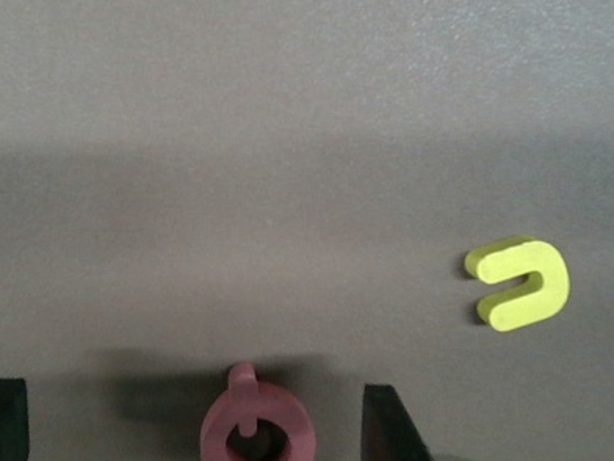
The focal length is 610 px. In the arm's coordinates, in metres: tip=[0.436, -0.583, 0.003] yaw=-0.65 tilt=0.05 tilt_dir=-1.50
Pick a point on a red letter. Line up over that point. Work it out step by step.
Red letter: at (257, 438)
Going straight down, the gripper lands at: (196, 399)
Offset right in the image ≈ 0.017 m
Offset up in the image ≈ -0.011 m
Image right, in the arm's axes = (cos(yaw), sin(yaw)) = (cos(-0.65), sin(-0.65)) = (0.796, -0.605)
Image up, in the arm's axes = (-sin(yaw), cos(yaw)) = (0.605, 0.796)
Move = offset right × image right + offset up × image up = 0.017 × (0.796, -0.605) + (-0.011) × (0.605, 0.796) = (0.007, -0.019) m
Target = tip + move = (0.436, -0.583) + (0.007, -0.019) = (0.443, -0.602) m
Distance to move = √(0.007² + (-0.019)²) = 0.02025 m
Lined up before moving (within 0.02 m)? 0.02025 ≥ 0.02, so no
